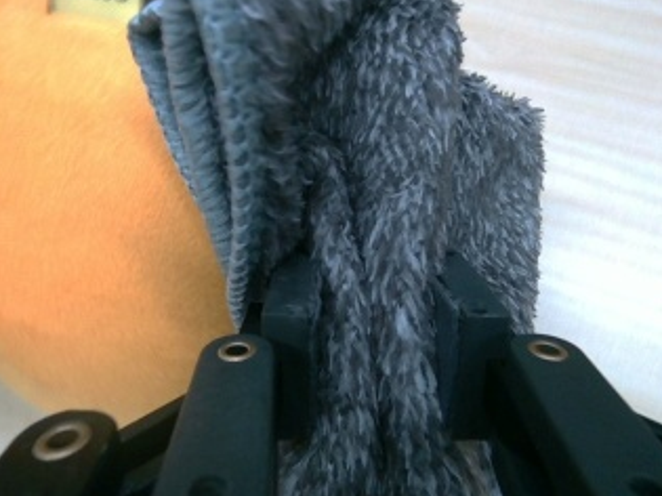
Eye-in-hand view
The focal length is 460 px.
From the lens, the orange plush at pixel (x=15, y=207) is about 0.114 meters away.
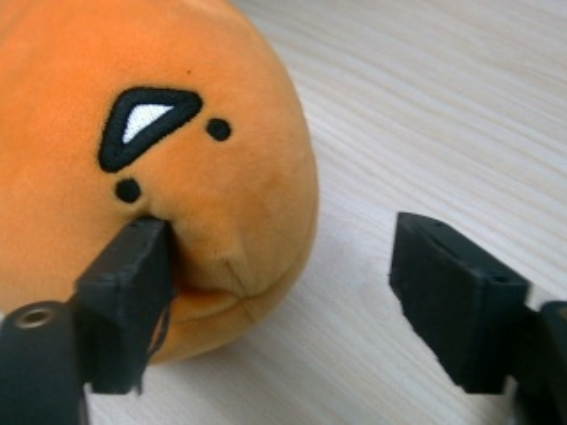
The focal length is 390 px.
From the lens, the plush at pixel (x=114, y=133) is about 0.070 meters away.
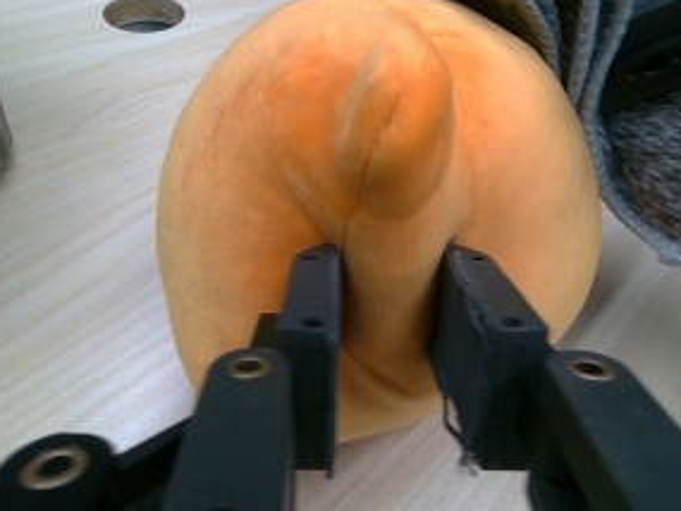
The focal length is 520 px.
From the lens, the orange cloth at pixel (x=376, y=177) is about 0.089 meters away.
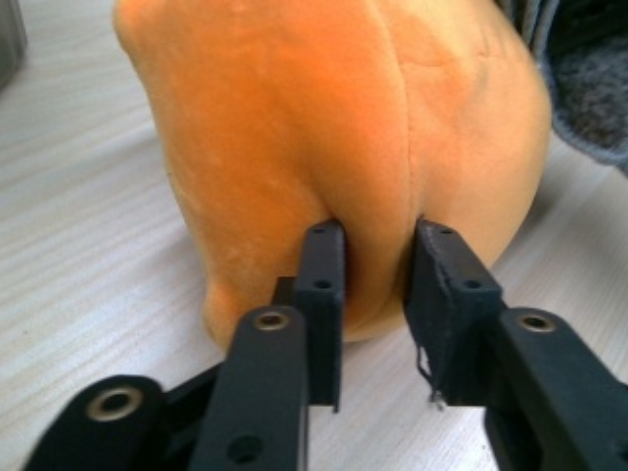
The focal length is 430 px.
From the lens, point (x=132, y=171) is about 0.190 meters away.
